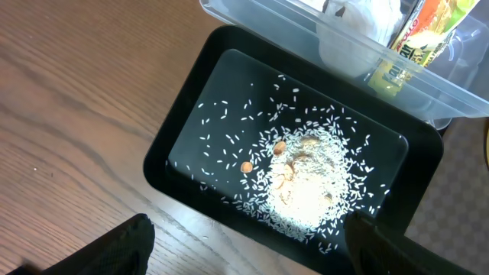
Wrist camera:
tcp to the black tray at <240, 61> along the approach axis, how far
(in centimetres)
The black tray at <240, 61>: 23.0 centimetres.
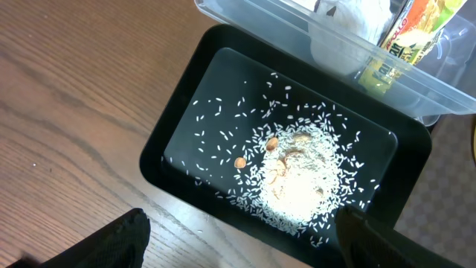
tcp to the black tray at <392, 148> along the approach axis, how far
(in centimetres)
The black tray at <392, 148>: 18.4 centimetres.
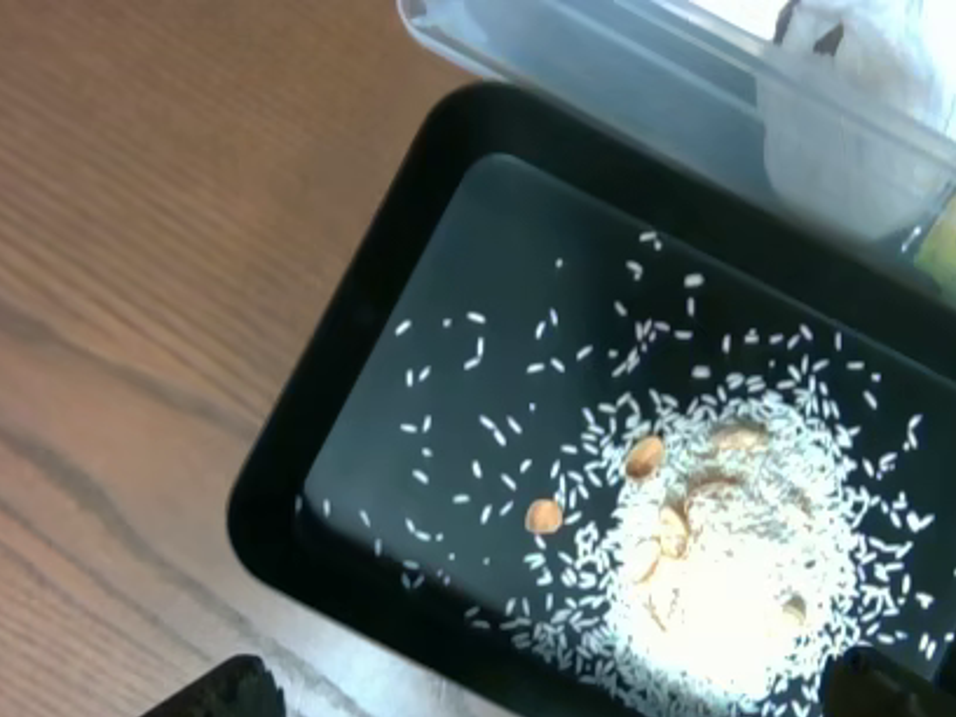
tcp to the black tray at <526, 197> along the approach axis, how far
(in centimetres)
The black tray at <526, 197>: 23.0 centimetres.
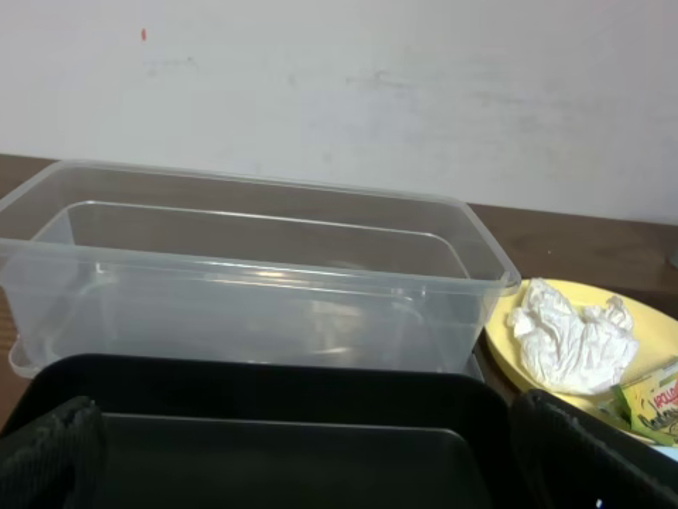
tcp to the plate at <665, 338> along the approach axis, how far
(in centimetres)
The plate at <665, 338>: 23.8 centimetres.
